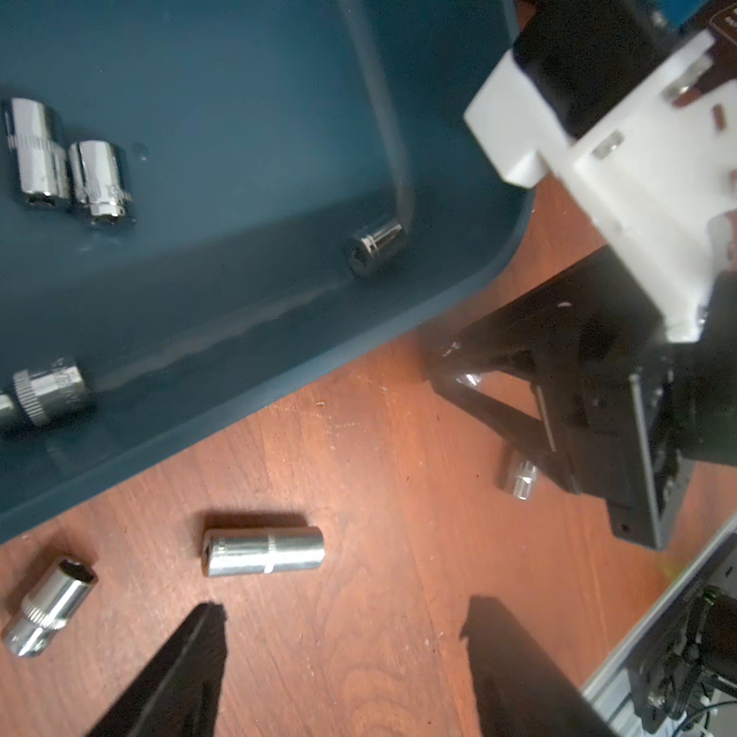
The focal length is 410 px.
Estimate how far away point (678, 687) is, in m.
0.335
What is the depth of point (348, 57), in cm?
18.2
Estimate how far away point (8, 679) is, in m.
0.140
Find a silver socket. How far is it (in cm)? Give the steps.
Position in the image: (238, 551)
Edge pixels: (202, 553), (324, 550)
Span in the image = √((324 - 202)² + (553 - 550)²) = 122 px
Actual span ≈ 4.9 cm
Distance from the camera = focal length × actual span / span in the image = 410 × 4.9 / 122 = 16.5 cm
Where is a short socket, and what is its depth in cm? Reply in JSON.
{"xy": [95, 157], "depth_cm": 13.0}
